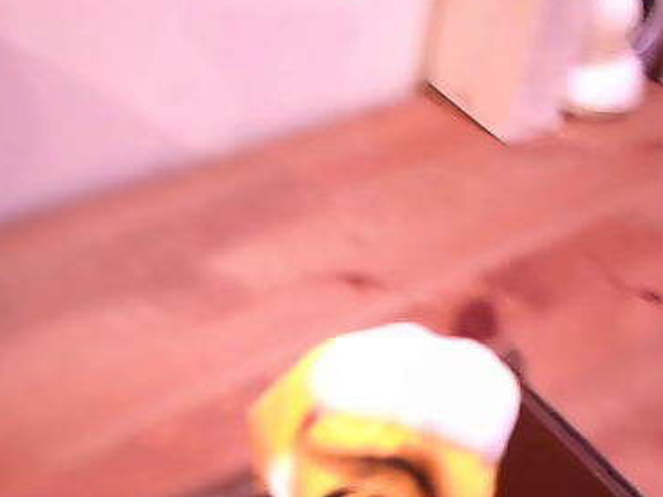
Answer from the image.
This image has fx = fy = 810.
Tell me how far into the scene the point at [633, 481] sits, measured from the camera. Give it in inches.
Somewhere near 15.0 inches.
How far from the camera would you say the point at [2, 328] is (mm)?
430 millimetres or so.
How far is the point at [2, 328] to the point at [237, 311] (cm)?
Looks like 12.3 centimetres.
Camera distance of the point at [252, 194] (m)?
I'd say 0.528 metres.
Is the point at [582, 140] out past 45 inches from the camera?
no
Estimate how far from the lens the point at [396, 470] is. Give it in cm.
I'd say 9.3 centimetres.
